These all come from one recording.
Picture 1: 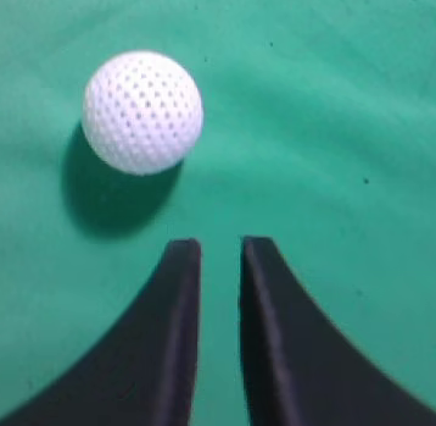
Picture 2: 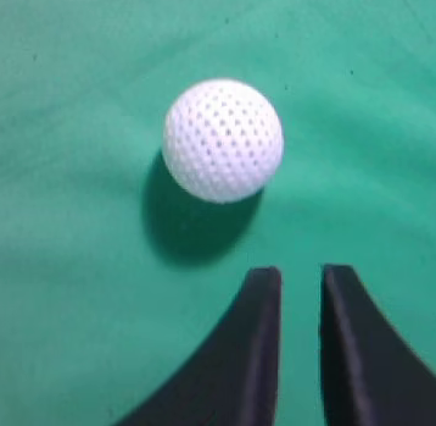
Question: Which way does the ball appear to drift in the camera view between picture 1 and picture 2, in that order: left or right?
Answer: Right

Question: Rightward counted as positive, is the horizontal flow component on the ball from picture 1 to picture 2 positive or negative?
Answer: Positive

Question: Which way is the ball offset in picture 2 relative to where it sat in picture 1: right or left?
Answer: Right

